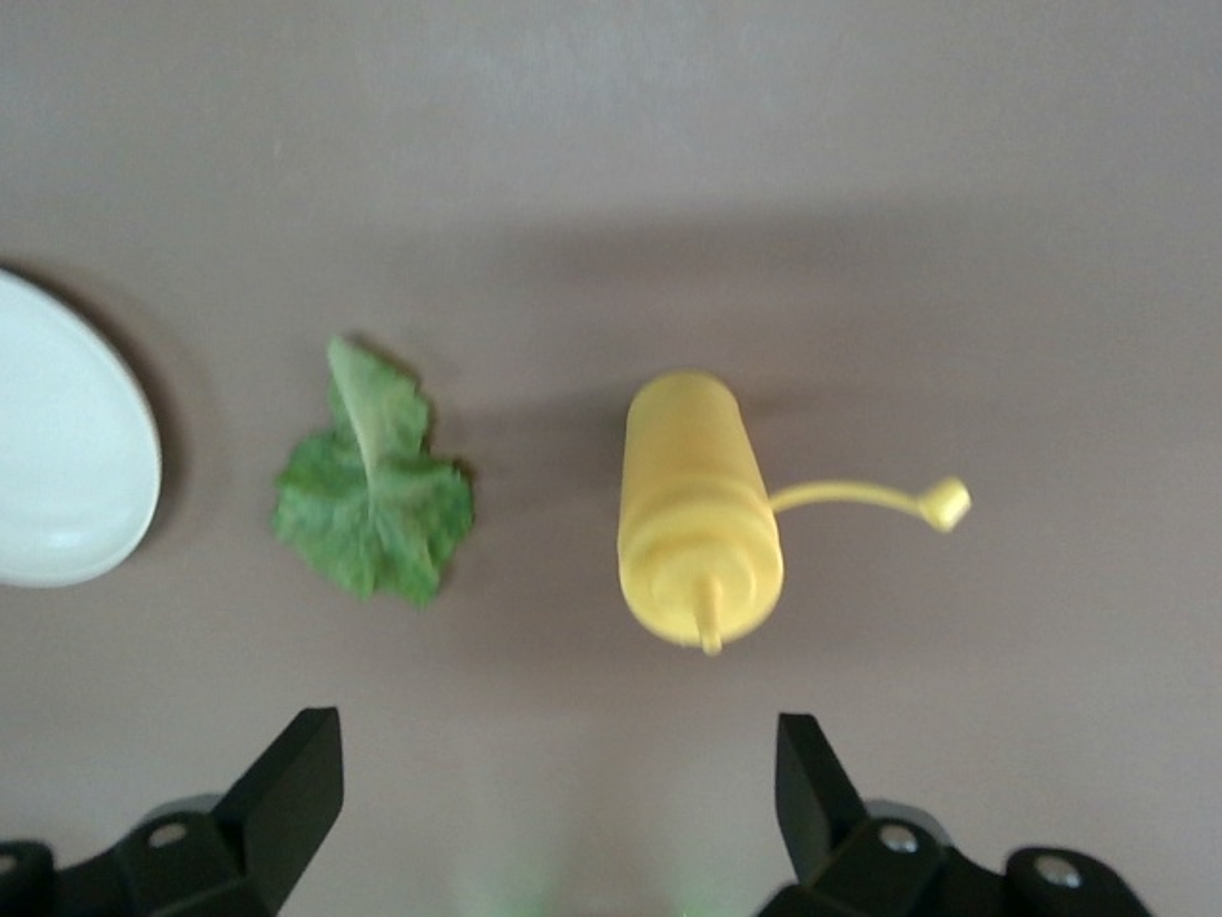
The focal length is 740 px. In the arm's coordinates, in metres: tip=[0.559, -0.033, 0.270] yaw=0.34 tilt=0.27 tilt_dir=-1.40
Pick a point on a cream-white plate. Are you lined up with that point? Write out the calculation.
Cream-white plate: pixel (79, 428)
Going straight down, the gripper lands at: (612, 385)
Error right in the picture ≈ -0.320 m
Error up in the picture ≈ -0.025 m
Picture right, in the arm's axes = (cos(yaw), sin(yaw)) = (cos(0.34), sin(0.34)) = (0.943, 0.333)
Picture up, in the arm's axes = (-sin(yaw), cos(yaw)) = (-0.333, 0.943)
Move = error right × picture right + error up × picture up = -0.320 × (0.943, 0.333) + (-0.025) × (-0.333, 0.943) = (-0.293, -0.130) m
Goal = tip + move = (0.559, -0.033) + (-0.293, -0.130) = (0.266, -0.163) m
Distance to move = √((-0.293)² + (-0.130)²) = 0.321 m
Lined up (within 0.02 m)? 0.321 ≥ 0.02, so no
